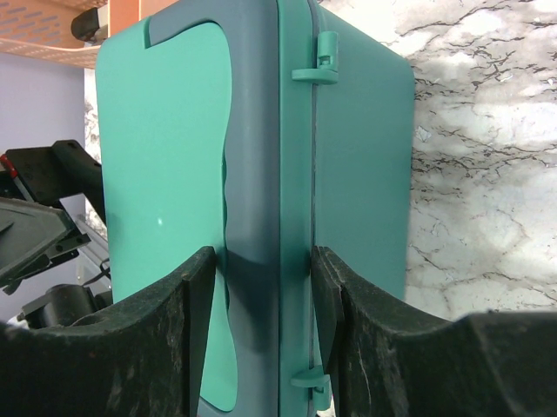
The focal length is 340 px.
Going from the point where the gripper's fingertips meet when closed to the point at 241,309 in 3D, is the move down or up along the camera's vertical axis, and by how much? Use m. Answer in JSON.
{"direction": "down", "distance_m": 0.023}

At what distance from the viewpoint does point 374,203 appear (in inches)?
7.51

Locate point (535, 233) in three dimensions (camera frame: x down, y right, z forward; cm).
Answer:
(1.4, 15.0, 19.9)

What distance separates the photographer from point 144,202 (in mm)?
189

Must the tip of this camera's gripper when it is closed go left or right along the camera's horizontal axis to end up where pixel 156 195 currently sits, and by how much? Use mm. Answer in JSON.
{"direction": "left", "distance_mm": 58}

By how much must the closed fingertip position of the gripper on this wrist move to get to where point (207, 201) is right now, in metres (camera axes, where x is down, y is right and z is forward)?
(-0.022, -0.025, 0.002)

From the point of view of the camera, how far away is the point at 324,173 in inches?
5.77

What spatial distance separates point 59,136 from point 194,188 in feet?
2.036

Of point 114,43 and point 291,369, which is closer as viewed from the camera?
point 291,369

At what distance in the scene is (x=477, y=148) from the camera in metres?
0.214

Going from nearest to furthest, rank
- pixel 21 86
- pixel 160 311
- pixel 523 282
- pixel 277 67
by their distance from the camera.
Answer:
pixel 160 311
pixel 277 67
pixel 523 282
pixel 21 86

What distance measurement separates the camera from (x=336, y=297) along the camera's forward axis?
0.094 m

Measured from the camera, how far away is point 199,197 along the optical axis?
0.508ft

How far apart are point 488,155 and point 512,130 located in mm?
18

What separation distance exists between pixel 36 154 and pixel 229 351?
0.848 feet

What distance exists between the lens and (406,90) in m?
0.219

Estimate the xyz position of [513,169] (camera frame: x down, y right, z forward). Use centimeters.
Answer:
(-2.4, 13.9, 20.3)

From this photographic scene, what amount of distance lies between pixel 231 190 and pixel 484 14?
19.1cm

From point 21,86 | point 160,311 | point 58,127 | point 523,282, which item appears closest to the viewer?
point 160,311

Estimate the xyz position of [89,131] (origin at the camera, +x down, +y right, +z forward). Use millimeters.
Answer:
(-143, -347, 617)

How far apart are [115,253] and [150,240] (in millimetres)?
50

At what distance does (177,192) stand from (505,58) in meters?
0.201

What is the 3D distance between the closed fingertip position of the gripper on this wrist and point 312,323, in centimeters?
3.8

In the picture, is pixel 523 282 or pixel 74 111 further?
pixel 74 111

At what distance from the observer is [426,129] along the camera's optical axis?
0.233m

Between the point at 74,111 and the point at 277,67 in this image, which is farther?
the point at 74,111

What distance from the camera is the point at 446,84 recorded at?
0.221 meters
